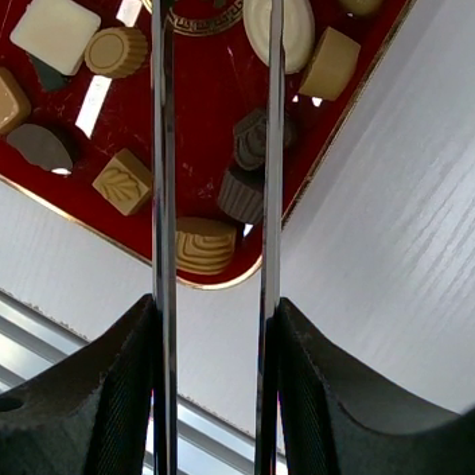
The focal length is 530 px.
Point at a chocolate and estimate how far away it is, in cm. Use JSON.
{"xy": [240, 201], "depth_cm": 21.7}
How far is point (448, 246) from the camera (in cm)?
22.4
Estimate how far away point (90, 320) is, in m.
0.275
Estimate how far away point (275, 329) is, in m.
0.137
